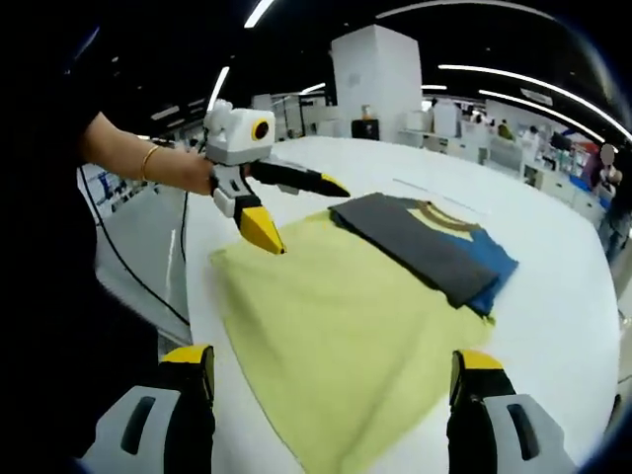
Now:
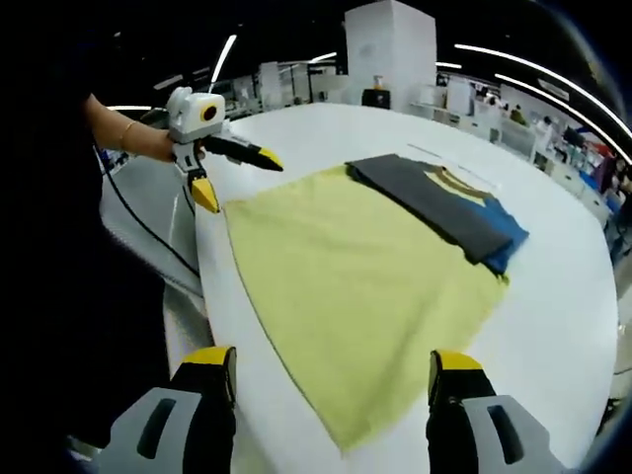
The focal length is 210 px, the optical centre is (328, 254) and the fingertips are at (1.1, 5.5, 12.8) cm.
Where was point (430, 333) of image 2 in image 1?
[408, 386]
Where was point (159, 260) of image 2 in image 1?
[152, 313]
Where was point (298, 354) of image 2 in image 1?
[280, 407]
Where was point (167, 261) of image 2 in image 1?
[159, 313]
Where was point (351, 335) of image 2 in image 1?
[329, 390]
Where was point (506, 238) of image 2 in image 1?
[492, 275]
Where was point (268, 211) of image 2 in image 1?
[251, 263]
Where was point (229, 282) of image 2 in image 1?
[215, 334]
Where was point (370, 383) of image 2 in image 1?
[347, 434]
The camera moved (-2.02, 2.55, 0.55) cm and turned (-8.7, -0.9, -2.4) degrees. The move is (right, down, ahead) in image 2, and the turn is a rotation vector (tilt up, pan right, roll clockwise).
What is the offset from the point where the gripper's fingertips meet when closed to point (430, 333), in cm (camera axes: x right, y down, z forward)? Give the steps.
In image 1: (408, 386)
Lens distortion: large, but it mostly cancels out here
Corrected for the turn = (408, 386) rotated by (8.7, 0.9, 2.4) degrees = (401, 349)
Shift in x = 401 − 430 = -29 px
Pixels from centre = 401 − 328 = 73 px
Depth = (focal length × move right − pixels from centre × move ahead) / shift = (210 × (-2.02) − 73 × 0.55) / (-29) = (-424.2 − 40.15) / (-29) = -464.35 / (-29) = 16.0 cm
Right of the camera ≈ 9.0 cm
Down from the camera ≈ 7.0 cm
Offset = (right, down, depth) − fingertips = (9.0, 7.0, 16.0) − (1.1, 5.5, 12.8) = (7.9, 1.5, 3.2) cm
Would closing now pinch that exact spot? no
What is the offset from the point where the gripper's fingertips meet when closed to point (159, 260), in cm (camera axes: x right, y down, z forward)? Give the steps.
In image 1: (152, 313)
Lens distortion: too large to triangulate
Estimated depth ≈ 17.7 cm
Right of the camera ≈ -18.7 cm
Down from the camera ≈ 0.7 cm
Offset = (right, down, depth) − fingertips = (-18.7, 0.7, 17.7) − (1.1, 5.5, 12.8) = (-19.8, -4.8, 4.9) cm
Would closing now pinch that exact spot? no
